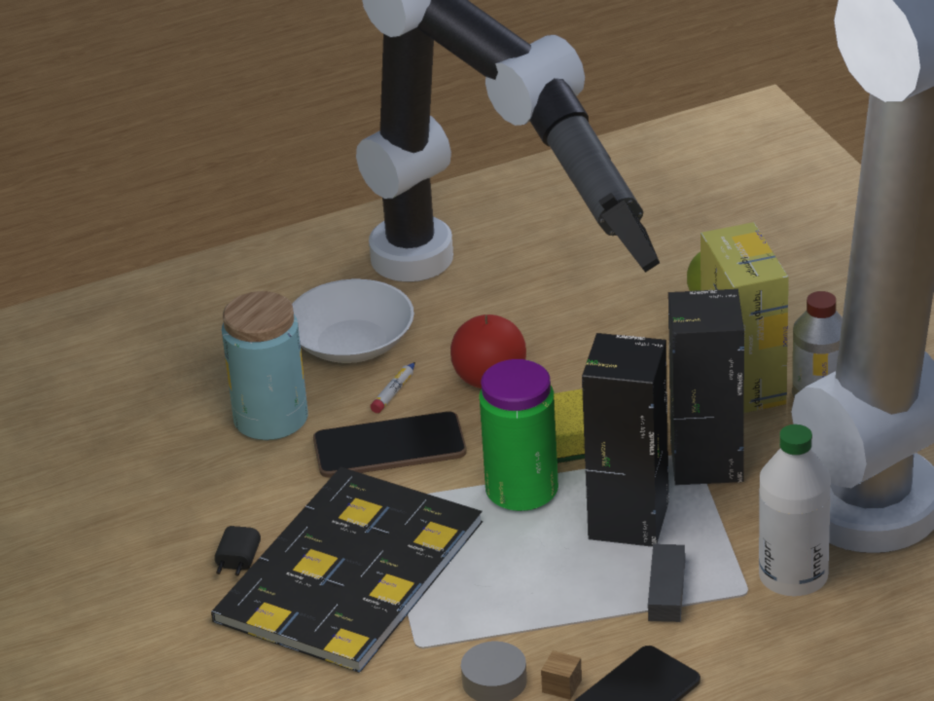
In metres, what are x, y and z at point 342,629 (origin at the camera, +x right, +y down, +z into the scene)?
(-0.117, 0.263, 2.689)

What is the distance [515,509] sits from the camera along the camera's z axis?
2.828 metres

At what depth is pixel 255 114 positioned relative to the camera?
197.29 inches

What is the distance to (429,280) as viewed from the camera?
3.168 metres

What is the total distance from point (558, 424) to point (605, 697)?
1.229 ft

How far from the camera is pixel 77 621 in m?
2.744

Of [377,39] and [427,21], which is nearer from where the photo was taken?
[427,21]

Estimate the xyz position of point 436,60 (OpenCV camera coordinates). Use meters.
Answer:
(-0.055, -0.521, 5.123)

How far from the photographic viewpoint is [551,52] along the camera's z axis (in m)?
2.960

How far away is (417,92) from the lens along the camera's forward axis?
302.8cm

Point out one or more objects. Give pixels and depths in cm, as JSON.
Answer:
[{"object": "bottle", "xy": [794, 516], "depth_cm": 265.7}]

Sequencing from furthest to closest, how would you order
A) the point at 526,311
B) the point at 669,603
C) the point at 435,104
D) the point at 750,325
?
the point at 435,104, the point at 526,311, the point at 750,325, the point at 669,603

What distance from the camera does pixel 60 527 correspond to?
9.382 feet

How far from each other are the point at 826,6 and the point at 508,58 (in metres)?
2.357

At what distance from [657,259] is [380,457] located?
0.347m

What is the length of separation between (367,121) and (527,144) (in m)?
0.296

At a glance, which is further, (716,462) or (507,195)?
(507,195)

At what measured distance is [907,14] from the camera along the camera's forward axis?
236.6cm
